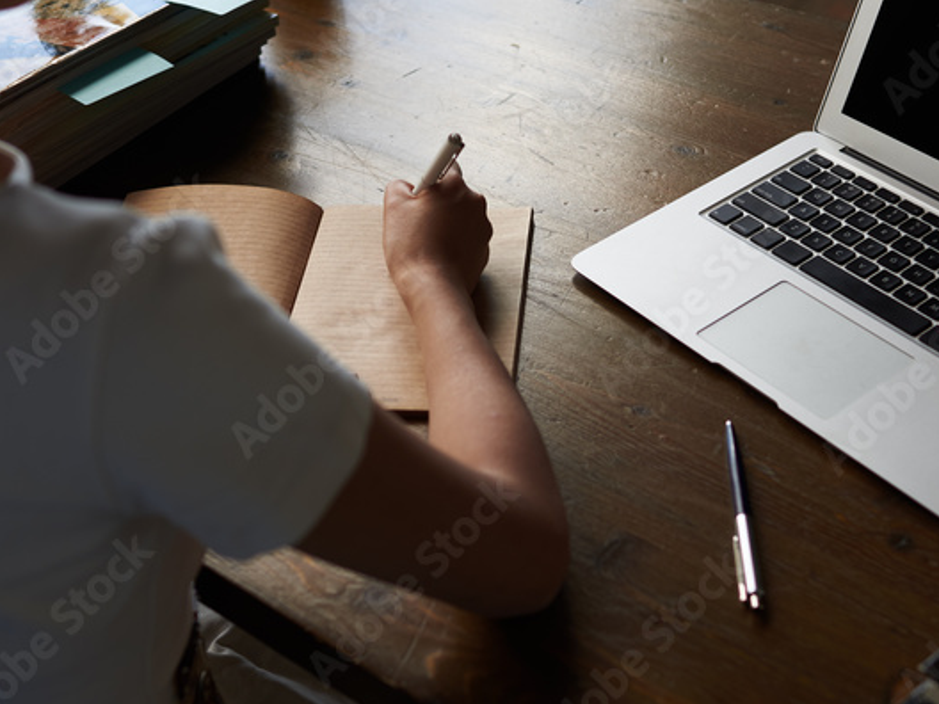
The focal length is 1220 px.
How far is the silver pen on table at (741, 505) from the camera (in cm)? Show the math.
Edges: (724, 421), (756, 611)
Actual size ≈ 11.3 cm
Size in the image = √((756 - 724)² + (611 - 421)²) = 193 px
Distance from the camera = focal length · actual size / size in the image = 1220 · 11.3 / 193 = 71.4 cm
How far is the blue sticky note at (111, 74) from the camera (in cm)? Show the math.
Edges: (69, 97), (160, 55)
Actual size ≈ 8.7 cm
Size in the image = √((160 - 69)² + (97 - 55)²) = 100 px
Distance from the camera = focal length · actual size / size in the image = 1220 · 8.7 / 100 = 106.1 cm
